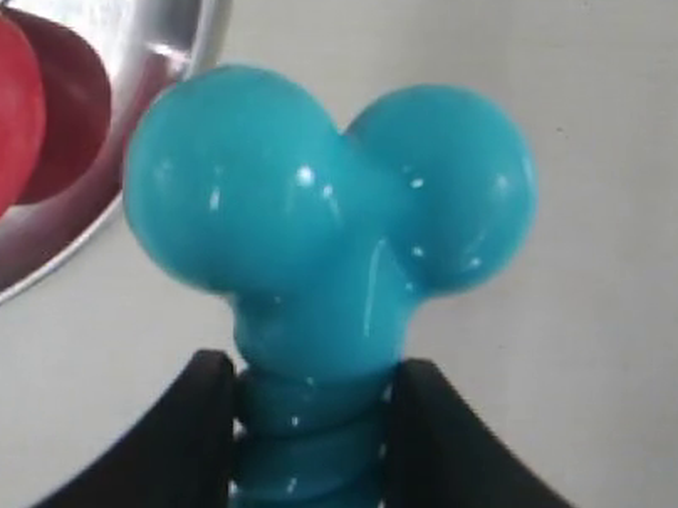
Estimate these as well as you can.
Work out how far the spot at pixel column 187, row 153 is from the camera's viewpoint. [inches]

4.0 in.

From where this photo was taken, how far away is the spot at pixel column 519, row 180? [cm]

11.1 cm.

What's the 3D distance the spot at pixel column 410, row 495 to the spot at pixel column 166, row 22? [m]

0.194 m.

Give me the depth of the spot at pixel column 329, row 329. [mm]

109 mm.

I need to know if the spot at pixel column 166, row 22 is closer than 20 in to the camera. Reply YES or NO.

YES.

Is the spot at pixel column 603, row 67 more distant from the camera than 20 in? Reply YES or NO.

NO.

